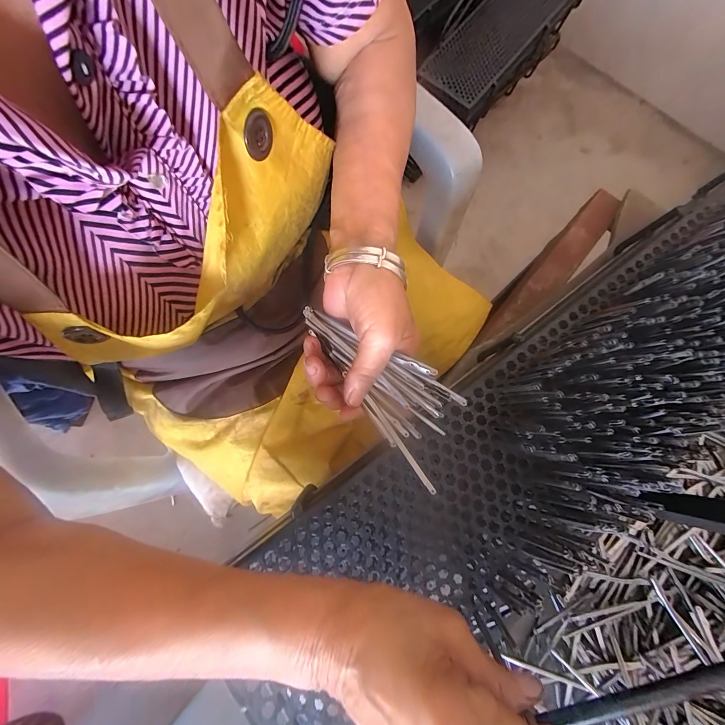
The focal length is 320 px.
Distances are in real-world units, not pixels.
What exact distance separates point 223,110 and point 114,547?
24.5cm

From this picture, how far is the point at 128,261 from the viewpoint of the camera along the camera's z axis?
0.214 m

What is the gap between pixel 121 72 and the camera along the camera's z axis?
149 millimetres

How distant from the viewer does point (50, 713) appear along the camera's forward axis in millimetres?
593

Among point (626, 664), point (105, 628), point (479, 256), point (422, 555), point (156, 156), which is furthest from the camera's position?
point (479, 256)

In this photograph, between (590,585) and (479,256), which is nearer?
(590,585)

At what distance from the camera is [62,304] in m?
0.186

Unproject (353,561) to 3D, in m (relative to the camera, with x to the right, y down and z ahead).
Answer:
(-0.006, 0.137, 0.221)

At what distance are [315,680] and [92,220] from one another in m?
0.281

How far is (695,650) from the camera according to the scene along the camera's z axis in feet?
0.886

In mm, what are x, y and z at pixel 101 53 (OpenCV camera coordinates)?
(-117, -139, 144)

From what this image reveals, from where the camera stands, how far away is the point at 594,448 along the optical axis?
224 millimetres

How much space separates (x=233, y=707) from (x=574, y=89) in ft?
5.169

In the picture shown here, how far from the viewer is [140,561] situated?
0.587ft

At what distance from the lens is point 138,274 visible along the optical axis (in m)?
0.220

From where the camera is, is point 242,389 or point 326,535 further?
point 242,389

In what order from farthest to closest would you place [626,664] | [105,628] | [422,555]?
[626,664] → [422,555] → [105,628]

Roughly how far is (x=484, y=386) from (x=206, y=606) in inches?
8.69

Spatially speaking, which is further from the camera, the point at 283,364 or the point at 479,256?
the point at 479,256

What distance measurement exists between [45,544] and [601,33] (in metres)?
1.736

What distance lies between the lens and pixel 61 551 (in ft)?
0.572

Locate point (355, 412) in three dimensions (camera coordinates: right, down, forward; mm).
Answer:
(-5, 37, 240)

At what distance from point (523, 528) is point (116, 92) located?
35.3 centimetres
